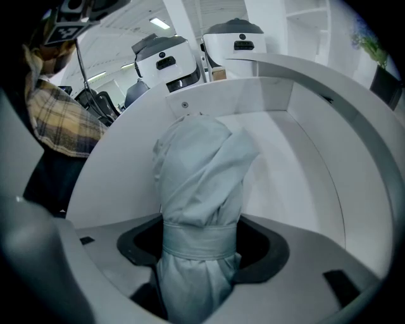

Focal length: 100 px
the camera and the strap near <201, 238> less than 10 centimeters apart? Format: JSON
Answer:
{"answer": true}
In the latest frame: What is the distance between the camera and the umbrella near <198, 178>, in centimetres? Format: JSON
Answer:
{"answer_cm": 7.4}
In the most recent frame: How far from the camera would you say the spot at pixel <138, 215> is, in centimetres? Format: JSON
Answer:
{"answer_cm": 11.9}
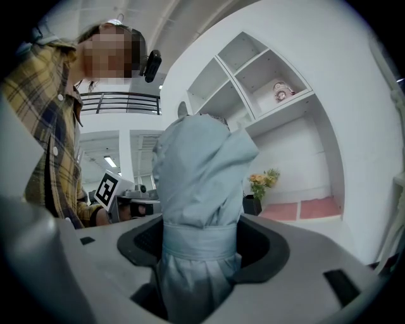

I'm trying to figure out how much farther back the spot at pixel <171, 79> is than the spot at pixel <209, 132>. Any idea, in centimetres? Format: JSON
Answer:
{"answer_cm": 140.2}
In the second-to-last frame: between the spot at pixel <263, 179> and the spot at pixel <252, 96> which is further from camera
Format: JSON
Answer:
{"answer": "spot at pixel <252, 96>"}
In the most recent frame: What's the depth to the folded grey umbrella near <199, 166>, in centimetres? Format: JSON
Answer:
{"answer_cm": 7.7}
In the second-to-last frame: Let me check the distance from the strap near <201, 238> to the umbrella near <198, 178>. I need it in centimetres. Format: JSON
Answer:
{"answer_cm": 5.3}
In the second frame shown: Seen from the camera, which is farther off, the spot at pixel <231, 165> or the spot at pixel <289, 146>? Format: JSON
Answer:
{"answer": "spot at pixel <289, 146>"}
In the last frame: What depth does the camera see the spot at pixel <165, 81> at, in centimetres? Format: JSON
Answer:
{"answer_cm": 177.4}
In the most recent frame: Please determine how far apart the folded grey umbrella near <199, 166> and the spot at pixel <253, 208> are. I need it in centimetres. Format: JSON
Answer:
{"answer_cm": 56.4}
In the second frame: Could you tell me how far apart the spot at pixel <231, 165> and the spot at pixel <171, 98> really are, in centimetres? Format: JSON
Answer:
{"answer_cm": 202.4}
